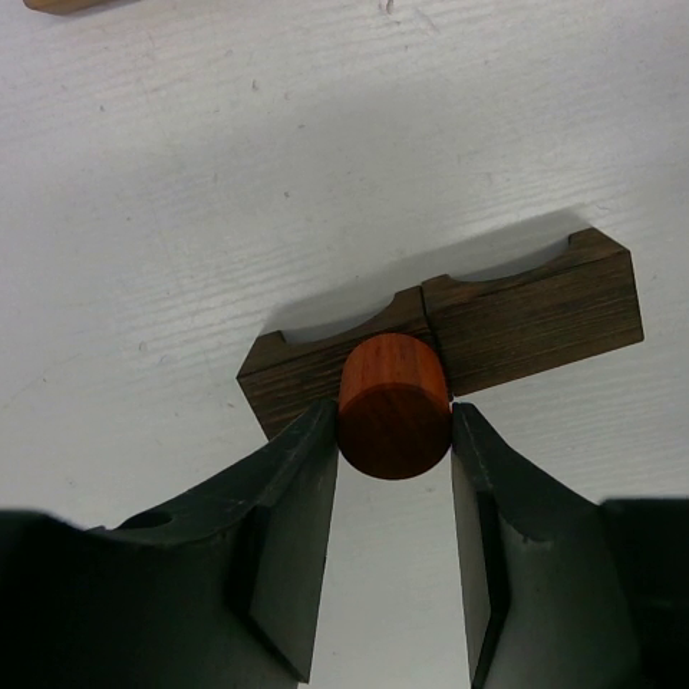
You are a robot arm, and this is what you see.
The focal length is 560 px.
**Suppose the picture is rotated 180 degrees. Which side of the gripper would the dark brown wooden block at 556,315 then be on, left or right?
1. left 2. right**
1.

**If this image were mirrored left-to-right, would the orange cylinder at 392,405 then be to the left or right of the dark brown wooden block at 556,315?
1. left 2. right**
2.

